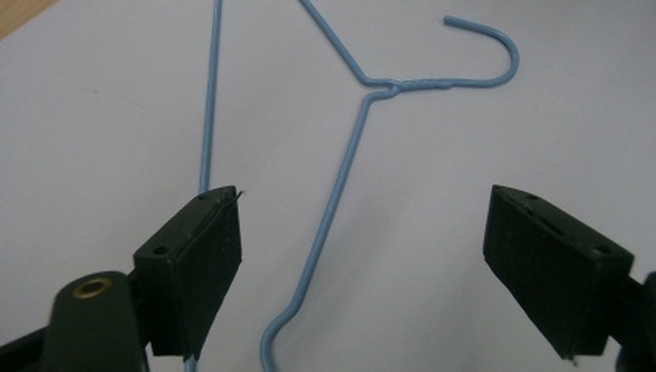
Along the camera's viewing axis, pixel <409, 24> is 0.230m out.
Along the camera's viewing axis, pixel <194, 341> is 0.068m out.
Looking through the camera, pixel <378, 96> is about 0.206m away.
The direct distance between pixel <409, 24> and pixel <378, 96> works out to 0.067m.
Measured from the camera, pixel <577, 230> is 0.072m away.
